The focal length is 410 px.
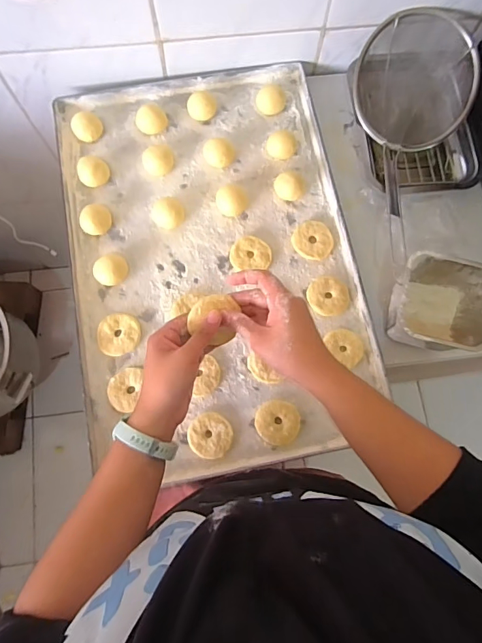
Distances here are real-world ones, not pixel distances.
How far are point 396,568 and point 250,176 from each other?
0.571 m

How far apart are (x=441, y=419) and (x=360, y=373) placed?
864mm

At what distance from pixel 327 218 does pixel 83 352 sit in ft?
1.349

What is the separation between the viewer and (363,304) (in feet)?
1.972

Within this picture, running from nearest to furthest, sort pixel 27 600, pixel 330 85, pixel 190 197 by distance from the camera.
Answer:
pixel 27 600 < pixel 190 197 < pixel 330 85

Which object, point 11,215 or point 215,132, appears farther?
point 11,215

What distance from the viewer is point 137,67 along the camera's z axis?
650 millimetres

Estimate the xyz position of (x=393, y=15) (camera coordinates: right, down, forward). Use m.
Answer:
(0.227, -0.455, 0.617)

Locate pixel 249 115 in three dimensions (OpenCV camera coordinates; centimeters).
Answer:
(1.4, -33.7, 67.9)

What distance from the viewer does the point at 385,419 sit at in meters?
0.373

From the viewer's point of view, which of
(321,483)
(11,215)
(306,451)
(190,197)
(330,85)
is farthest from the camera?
(11,215)

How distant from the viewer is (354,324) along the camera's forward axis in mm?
603

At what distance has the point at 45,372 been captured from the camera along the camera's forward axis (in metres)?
1.297

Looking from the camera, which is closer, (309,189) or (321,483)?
(321,483)

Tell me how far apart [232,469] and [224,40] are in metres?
0.630

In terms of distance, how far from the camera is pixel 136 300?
0.606 metres

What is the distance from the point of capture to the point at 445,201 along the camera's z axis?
0.639m

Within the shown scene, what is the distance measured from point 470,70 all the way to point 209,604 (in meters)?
0.778

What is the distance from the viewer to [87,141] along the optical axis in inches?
25.64

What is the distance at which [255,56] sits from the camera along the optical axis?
26.17 inches

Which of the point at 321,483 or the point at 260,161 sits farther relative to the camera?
the point at 260,161

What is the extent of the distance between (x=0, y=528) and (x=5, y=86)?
1.129 metres

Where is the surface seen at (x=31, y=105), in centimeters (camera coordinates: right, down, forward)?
(-35.2, -36.3, 69.7)
